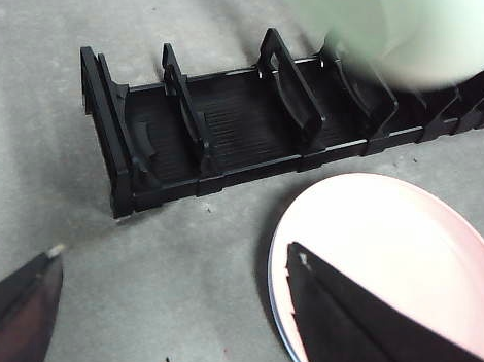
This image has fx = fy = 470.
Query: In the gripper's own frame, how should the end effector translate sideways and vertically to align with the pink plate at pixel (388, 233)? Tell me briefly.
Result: Go 7.3 inches right and 5.7 inches down.
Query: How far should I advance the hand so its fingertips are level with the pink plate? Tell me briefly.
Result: About 10.0 inches.
